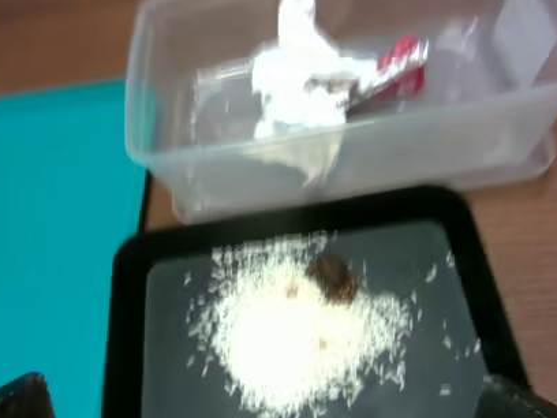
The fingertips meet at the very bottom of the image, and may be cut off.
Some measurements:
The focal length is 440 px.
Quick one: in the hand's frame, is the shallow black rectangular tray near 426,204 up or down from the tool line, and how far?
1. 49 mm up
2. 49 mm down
2. 49 mm down
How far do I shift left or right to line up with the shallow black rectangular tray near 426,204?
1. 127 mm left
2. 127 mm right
2. 127 mm right
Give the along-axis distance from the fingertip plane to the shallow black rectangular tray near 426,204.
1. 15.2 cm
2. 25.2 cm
2. 25.2 cm
